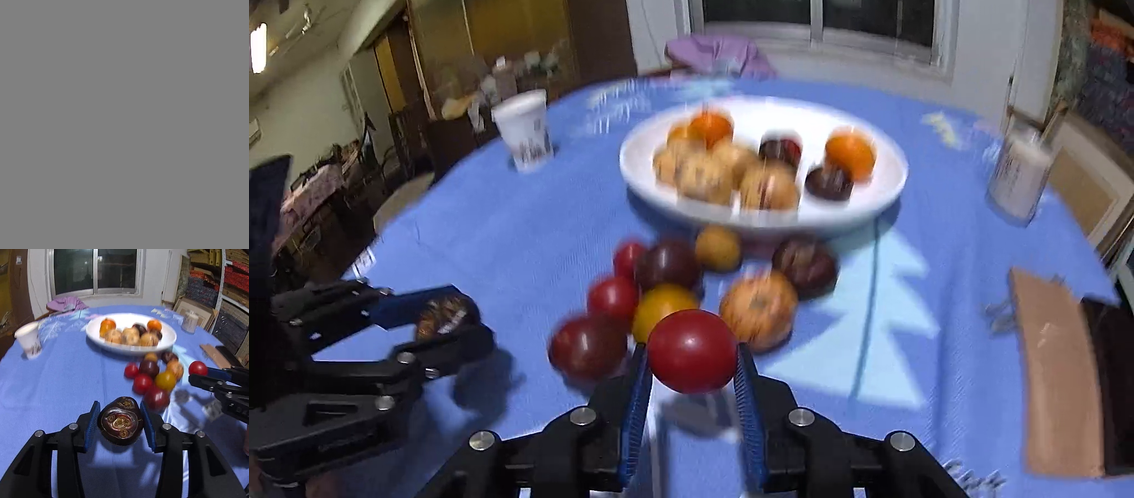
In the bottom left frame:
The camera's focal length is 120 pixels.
Question: How far is the point at [163, 325] from where the picture was taken? Roughly is fine. Tell me briefly.
Answer: About 36 cm.

Question: Nearer to camera: the point at [152, 284], or the blue tablecloth near [44, 383]? Answer in a sentence.
Answer: Pretty sure it's the blue tablecloth near [44, 383].

Question: Is it the white paper cup near [29, 340] or the point at [177, 331] that's closer to the camera? Answer in a sentence.
Answer: It looks like the white paper cup near [29, 340] is nearer.

Question: Which one is more in the foreground, the point at [124, 371] or the point at [171, 292]? Tell me briefly.
Answer: Should be the point at [124, 371].

